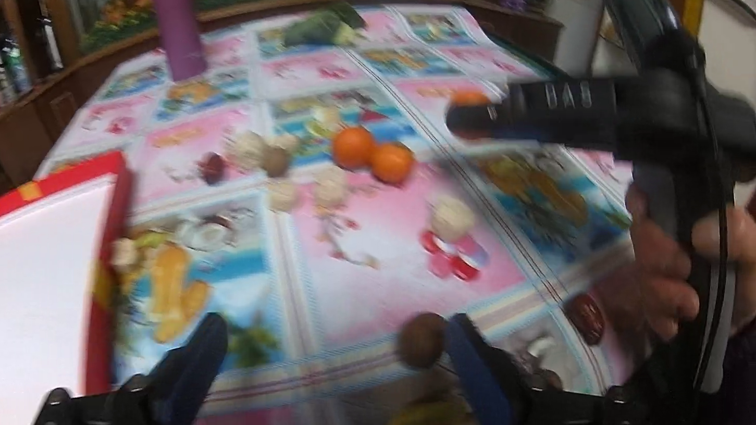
[request] Does the orange at pixel (354, 145) fit in 6.4 cm of space side to side? (Y/N)
[reply] Y
[request] In three-dimensional space, how far apart are the orange at pixel (354, 145) and the purple bottle at pixel (188, 42)?
[reply] 35.1 cm
[request] Which is the more faraway one, the purple bottle at pixel (188, 42) or the orange at pixel (354, 145)?
[reply] the purple bottle
